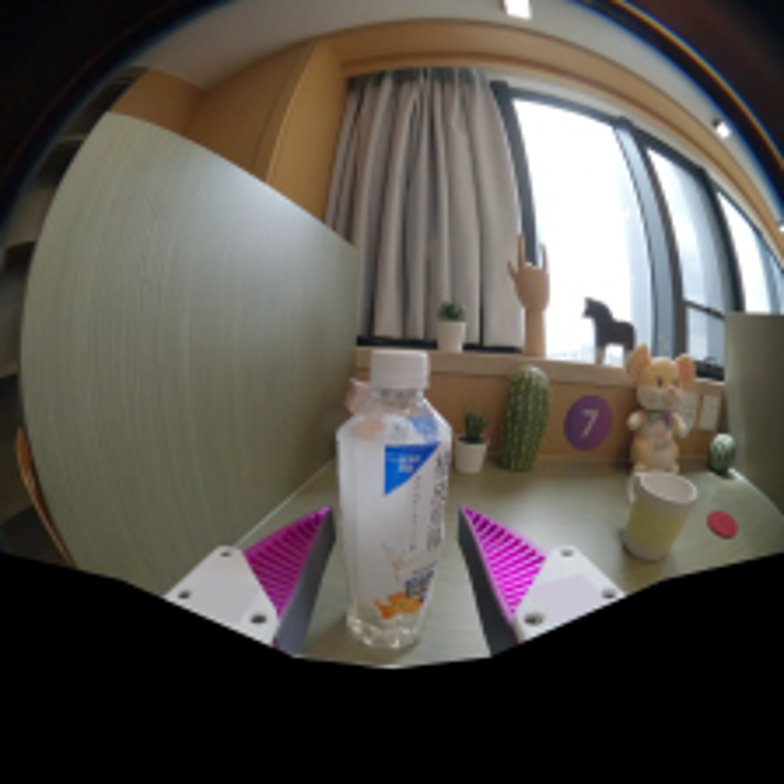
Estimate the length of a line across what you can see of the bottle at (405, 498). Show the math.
Physical size ≈ 5.6 cm
Endpoints: (341, 498), (446, 498)
Size in the image = 446 − 341 = 105 px
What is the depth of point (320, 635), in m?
0.18
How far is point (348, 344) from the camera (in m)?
0.59
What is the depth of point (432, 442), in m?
0.15
